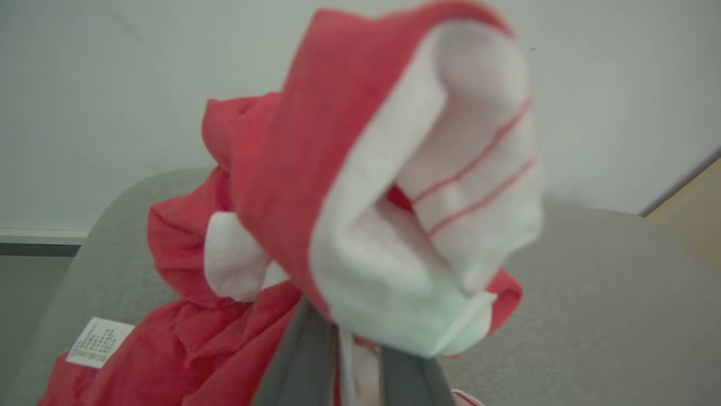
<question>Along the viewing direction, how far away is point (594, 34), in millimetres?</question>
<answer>Looks like 407 millimetres.</answer>
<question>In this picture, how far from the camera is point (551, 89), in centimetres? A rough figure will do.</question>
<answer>Somewhere near 47 centimetres.</answer>
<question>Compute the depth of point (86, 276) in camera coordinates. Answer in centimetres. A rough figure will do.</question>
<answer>Somewhere near 20 centimetres.</answer>
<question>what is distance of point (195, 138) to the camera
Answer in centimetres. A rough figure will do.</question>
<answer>Looks like 39 centimetres.</answer>
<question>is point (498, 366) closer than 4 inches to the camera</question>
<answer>No</answer>
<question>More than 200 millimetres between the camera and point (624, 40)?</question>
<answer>Yes</answer>
